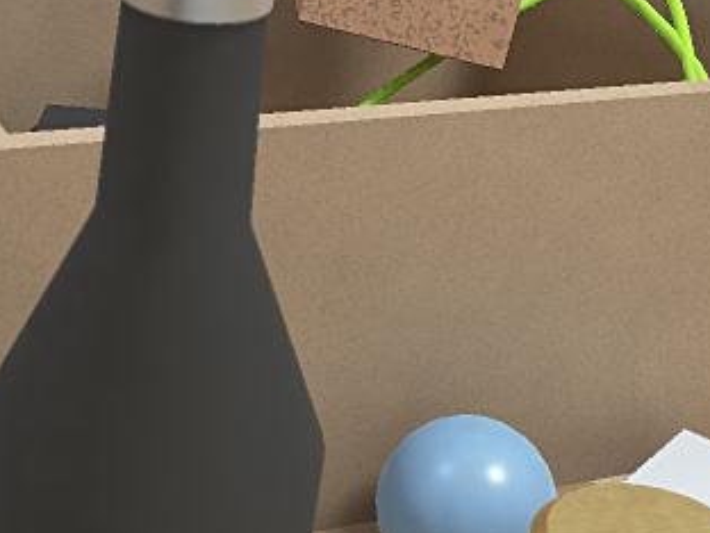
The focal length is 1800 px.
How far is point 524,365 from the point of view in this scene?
69.8 cm

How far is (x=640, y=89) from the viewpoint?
0.670m

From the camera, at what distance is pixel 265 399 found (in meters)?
0.364

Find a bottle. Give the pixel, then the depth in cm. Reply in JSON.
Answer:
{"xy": [149, 433], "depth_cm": 35.2}

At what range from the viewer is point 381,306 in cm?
65.0

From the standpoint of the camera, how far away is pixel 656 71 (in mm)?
876

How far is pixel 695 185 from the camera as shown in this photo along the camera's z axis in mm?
697
